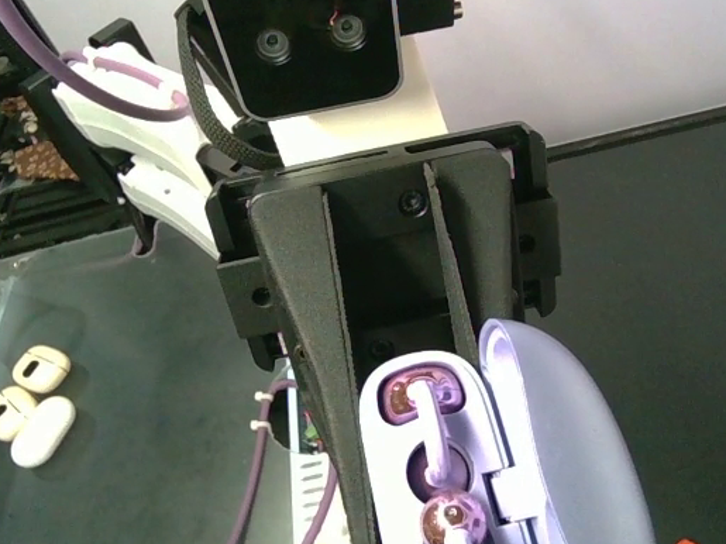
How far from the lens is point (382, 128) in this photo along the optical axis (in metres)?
0.17

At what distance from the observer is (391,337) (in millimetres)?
161

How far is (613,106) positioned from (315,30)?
687mm

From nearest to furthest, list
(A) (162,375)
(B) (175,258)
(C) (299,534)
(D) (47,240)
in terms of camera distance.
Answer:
(C) (299,534), (A) (162,375), (B) (175,258), (D) (47,240)

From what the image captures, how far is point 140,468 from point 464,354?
0.50 metres

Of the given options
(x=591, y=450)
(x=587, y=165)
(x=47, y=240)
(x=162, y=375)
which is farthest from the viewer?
(x=47, y=240)

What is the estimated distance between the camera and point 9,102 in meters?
0.96

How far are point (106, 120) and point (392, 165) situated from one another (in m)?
0.31

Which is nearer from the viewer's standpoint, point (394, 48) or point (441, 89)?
point (394, 48)

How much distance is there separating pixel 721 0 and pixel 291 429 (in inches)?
25.02

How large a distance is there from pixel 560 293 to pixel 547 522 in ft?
1.66

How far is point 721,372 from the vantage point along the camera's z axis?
0.50m

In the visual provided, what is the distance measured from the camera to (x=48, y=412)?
0.60 metres

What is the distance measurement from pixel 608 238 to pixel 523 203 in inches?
18.62

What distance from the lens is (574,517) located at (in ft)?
0.31

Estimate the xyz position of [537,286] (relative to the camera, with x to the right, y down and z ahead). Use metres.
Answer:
(0.056, 0.005, 0.193)

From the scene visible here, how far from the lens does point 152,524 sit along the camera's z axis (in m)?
0.53

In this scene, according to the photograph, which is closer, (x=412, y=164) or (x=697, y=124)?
(x=412, y=164)

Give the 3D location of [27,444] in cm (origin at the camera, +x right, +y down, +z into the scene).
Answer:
(-31.1, 16.0, 58.4)

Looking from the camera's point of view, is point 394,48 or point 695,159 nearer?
point 394,48

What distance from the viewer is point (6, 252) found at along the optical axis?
792 millimetres

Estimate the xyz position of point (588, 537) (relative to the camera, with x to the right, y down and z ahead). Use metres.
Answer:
(0.035, 0.041, 0.095)

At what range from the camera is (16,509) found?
1.852ft
